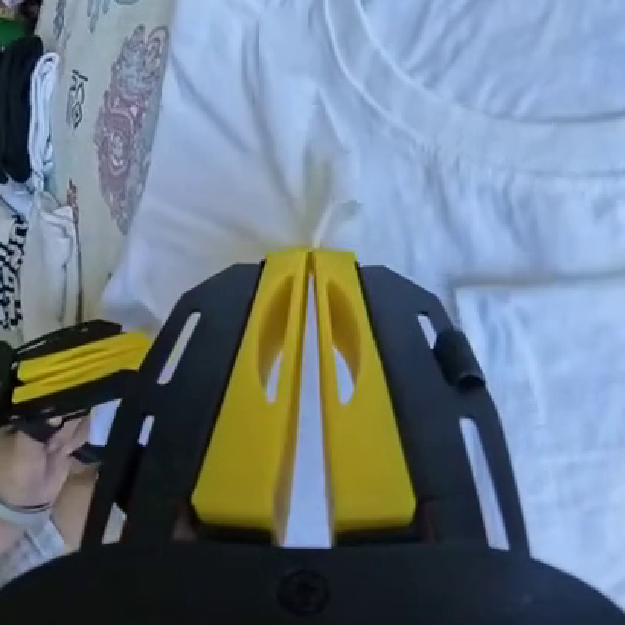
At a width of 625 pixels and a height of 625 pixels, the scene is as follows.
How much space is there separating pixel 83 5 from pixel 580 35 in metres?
0.46

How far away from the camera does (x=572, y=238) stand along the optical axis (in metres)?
0.11

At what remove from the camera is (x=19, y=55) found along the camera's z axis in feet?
1.19

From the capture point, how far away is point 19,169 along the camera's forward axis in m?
0.42

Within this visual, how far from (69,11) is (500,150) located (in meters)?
0.52

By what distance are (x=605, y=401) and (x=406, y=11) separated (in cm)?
14.8

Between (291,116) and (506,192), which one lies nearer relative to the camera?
(506,192)

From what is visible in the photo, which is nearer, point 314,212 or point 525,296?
point 525,296

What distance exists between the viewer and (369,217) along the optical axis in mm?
157

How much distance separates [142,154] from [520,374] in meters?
0.27

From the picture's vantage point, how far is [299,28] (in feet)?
0.54

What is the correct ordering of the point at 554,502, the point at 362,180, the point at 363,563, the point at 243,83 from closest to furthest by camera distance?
1. the point at 363,563
2. the point at 554,502
3. the point at 362,180
4. the point at 243,83

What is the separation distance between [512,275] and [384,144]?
0.214 feet

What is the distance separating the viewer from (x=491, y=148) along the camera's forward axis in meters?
0.12

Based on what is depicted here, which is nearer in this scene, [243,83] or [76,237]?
[243,83]

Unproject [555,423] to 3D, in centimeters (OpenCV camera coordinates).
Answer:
(7.7, 3.7, 12.3)

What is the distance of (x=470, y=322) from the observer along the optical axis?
13.7cm

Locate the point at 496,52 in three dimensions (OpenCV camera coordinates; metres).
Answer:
(0.058, -0.080, 0.111)

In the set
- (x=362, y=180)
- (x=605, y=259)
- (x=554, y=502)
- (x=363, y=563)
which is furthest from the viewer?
(x=362, y=180)

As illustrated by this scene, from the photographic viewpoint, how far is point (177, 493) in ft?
0.21

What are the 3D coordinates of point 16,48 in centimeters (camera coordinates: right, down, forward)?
(-34.3, -29.1, 36.0)

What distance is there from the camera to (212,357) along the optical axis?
0.283ft

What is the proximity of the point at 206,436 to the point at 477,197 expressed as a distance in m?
0.11
